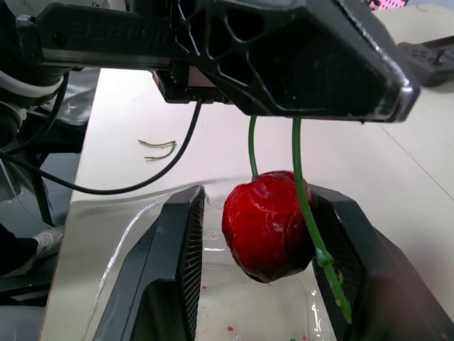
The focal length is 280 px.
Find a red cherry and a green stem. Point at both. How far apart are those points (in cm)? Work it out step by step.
Red cherry: at (265, 232), depth ≈ 6.8 cm
Green stem: at (325, 261), depth ≈ 6.1 cm
Gap across the image ≈ 1.3 cm
Depth gap = 6.8 - 6.1 = 0.7 cm
Total distance = √(gap across the image² + depth gap²) = √(1.3² + 0.7²) = 1.5 cm
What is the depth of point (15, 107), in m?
0.216
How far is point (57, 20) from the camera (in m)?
0.084
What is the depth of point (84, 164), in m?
0.349
